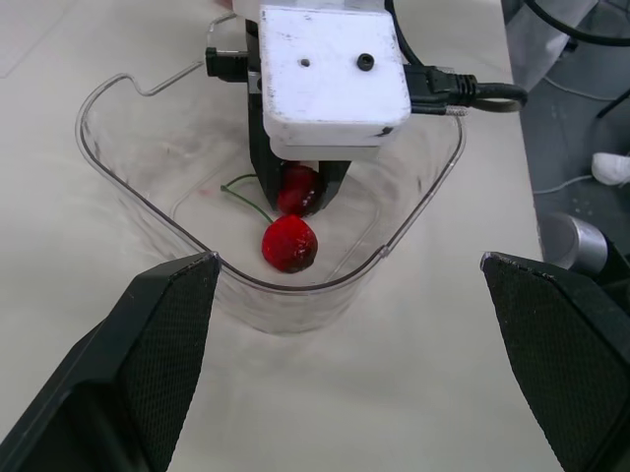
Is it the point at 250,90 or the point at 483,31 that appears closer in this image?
the point at 250,90

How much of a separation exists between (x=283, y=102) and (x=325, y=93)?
0.045ft

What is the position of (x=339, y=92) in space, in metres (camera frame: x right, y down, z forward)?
(0.007, -0.044, 0.121)

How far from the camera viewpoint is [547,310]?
0.246 feet

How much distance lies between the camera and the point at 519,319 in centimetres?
8.5

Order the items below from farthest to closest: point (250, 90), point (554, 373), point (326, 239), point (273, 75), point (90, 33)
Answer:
1. point (90, 33)
2. point (326, 239)
3. point (250, 90)
4. point (273, 75)
5. point (554, 373)

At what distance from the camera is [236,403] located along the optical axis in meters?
0.182

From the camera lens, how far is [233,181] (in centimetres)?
25.0

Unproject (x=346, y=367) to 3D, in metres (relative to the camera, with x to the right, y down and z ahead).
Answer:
(0.015, 0.067, 0.197)

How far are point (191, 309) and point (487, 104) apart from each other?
0.141m

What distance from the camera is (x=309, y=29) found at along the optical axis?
126mm

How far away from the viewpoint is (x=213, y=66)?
0.186 m

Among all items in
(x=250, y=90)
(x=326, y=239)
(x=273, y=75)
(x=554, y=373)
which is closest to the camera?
(x=554, y=373)

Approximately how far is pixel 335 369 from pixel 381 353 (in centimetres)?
2.6

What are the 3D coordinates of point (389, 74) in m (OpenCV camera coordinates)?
(0.023, -0.052, 0.125)

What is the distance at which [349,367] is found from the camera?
197mm

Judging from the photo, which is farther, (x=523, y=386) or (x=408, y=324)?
(x=408, y=324)

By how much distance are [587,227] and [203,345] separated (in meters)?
0.460

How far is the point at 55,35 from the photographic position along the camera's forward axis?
1.009ft

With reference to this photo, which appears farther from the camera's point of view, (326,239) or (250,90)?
(326,239)

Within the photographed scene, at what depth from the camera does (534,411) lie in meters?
0.079

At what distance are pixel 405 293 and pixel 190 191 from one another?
14.5 centimetres

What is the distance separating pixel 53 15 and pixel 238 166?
9.02 inches
